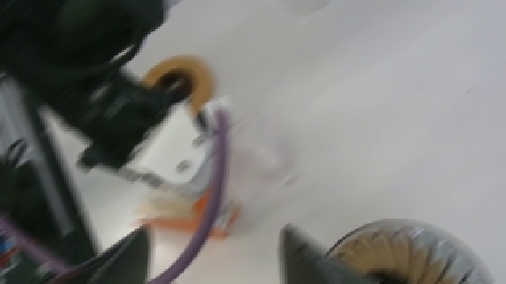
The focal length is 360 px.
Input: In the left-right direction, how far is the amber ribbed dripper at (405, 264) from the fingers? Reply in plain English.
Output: The side offset from the fingertips to the amber ribbed dripper at (405, 264) works out to 14.1cm to the right.
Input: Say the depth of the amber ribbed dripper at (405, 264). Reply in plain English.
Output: Looking through the camera, the amber ribbed dripper at (405, 264) is about 27.3cm away.
